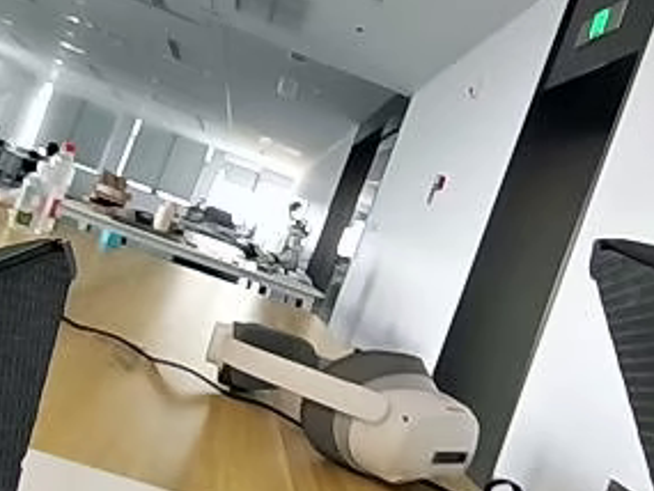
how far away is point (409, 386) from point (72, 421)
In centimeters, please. 28.0 cm
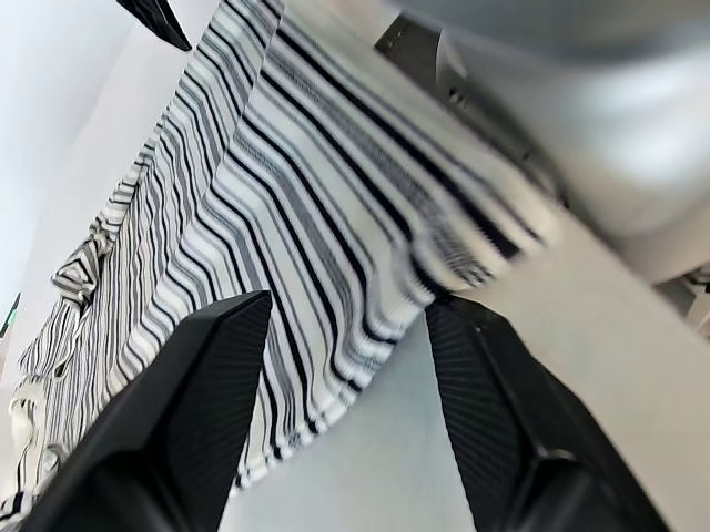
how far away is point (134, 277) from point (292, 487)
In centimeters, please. 22.9 cm
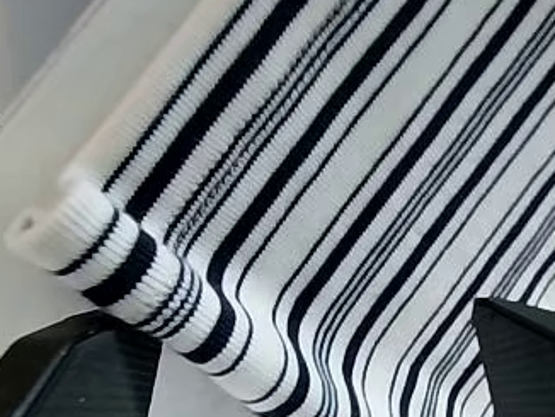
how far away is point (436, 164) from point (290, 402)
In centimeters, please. 5.9 cm
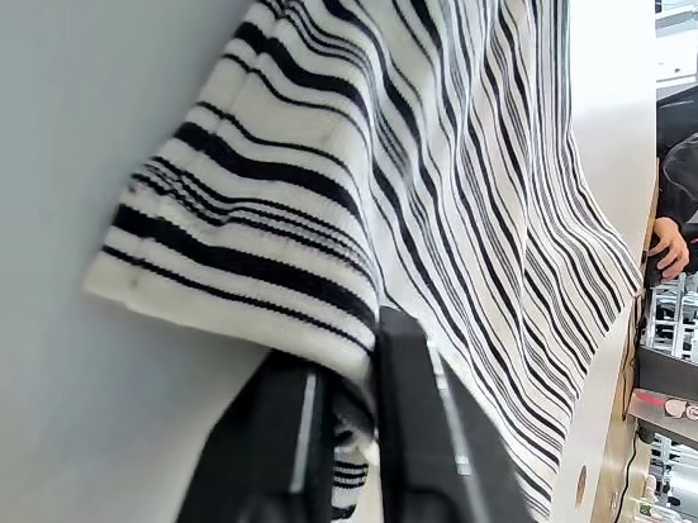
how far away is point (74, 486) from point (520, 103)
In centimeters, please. 20.8 cm
